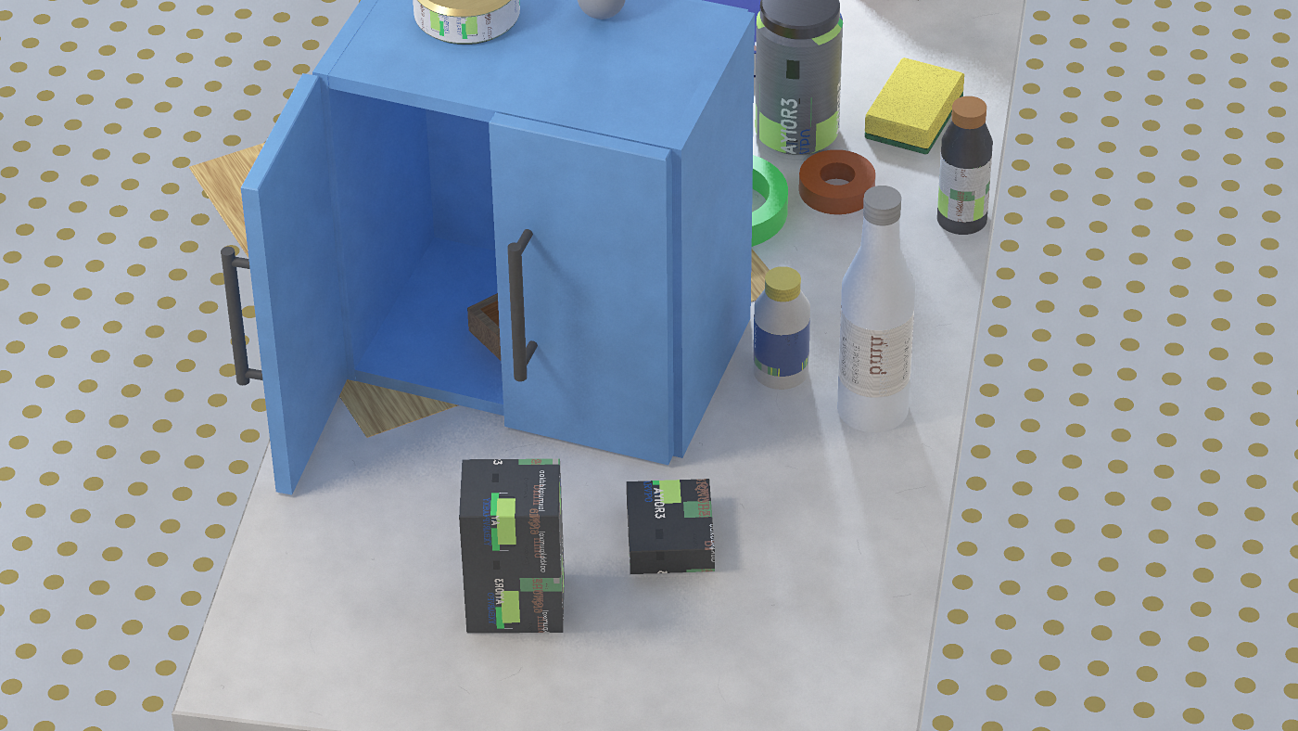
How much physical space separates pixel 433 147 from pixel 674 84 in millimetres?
351

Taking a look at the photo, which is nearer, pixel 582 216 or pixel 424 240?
pixel 582 216

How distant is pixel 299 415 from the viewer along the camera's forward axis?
284.0 cm

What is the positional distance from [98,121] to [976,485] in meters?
1.292

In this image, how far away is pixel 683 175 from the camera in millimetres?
2688

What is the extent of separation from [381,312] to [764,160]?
39.1cm

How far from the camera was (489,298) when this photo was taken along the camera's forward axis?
117.22 inches

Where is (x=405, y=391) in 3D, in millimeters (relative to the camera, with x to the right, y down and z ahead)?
(-206, 22, 2949)

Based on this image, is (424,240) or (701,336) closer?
(701,336)

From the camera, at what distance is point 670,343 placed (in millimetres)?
2795

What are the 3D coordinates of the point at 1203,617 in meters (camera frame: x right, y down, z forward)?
(0.617, 0.280, 3.867)

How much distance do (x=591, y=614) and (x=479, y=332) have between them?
0.324 metres

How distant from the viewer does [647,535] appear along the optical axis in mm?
2786

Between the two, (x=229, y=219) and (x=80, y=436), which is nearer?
(x=229, y=219)

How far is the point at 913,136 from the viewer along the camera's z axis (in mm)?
3168

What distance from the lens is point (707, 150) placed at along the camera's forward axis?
2743 mm

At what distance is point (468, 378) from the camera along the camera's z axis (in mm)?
2943
